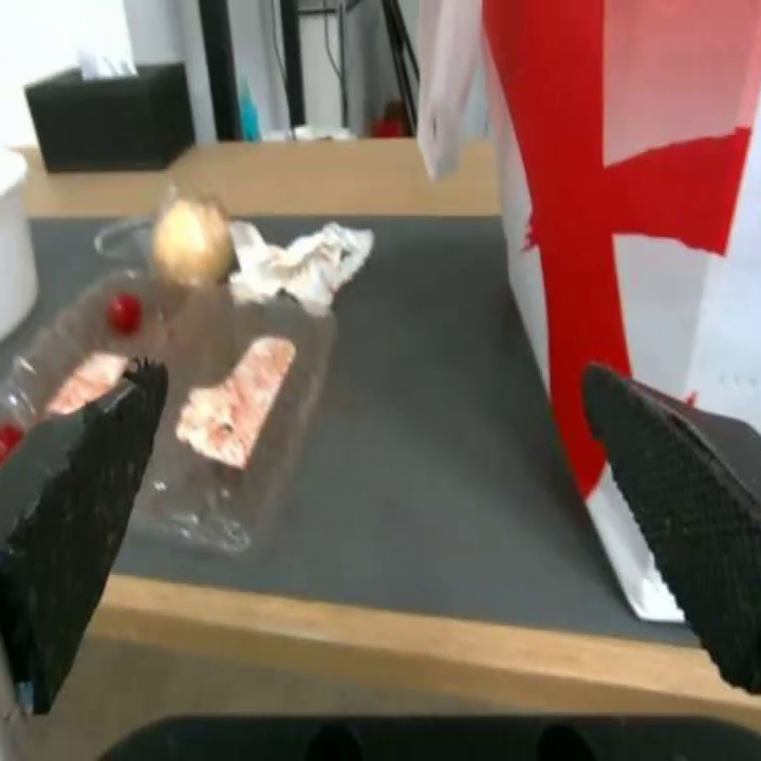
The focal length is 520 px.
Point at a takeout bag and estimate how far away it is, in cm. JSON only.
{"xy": [676, 212], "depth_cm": 18.2}
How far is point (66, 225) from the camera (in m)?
0.637
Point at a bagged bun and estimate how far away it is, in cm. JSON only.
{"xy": [191, 243], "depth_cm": 48.2}
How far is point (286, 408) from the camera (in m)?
0.362
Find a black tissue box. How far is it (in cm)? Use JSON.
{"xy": [109, 115], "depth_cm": 76.3}
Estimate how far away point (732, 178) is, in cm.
16.8
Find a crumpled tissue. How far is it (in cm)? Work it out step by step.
Pixel: (296, 260)
Edge pixels: (239, 266), (360, 268)
Size in pixels = sqrt((360 - 239)^2 + (268 - 266)^2) = 121 px
True size ≈ 11.3 cm
Distance from the camera = focal length * true size / size in pixels = 520 * 11.3 / 121 = 48.6 cm
